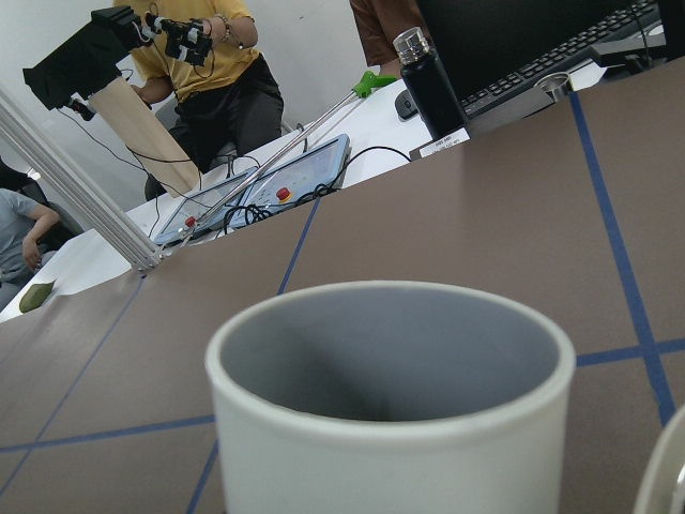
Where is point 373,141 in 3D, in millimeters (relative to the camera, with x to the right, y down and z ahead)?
(68, -264, 1150)

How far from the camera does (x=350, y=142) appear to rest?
1220 mm

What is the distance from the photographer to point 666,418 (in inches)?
12.08

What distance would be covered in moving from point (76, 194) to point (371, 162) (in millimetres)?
577

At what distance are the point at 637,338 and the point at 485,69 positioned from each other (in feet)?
1.575

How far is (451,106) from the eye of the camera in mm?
834

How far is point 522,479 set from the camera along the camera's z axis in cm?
10.2

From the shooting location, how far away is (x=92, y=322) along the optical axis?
956 mm

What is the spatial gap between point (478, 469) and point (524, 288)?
1.229 feet

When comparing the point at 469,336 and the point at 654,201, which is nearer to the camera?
the point at 469,336

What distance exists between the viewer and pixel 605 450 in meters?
0.312

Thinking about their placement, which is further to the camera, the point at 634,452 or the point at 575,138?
the point at 575,138

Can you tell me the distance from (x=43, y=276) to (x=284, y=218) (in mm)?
1483

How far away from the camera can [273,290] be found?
2.234 ft

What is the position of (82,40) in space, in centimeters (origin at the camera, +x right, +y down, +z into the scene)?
(-72.3, -59.6, 136.7)

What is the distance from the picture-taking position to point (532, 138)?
614 millimetres

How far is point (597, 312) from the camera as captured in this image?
387 mm

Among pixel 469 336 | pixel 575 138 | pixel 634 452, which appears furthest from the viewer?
pixel 575 138

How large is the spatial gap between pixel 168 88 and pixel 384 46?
875 millimetres

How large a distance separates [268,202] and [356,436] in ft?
3.506

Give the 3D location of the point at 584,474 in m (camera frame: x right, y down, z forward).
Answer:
(0.150, 0.137, 0.308)

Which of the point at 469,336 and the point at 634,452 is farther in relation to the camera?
the point at 634,452

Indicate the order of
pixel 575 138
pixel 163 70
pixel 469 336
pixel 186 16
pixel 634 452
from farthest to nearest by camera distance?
pixel 163 70, pixel 186 16, pixel 575 138, pixel 634 452, pixel 469 336
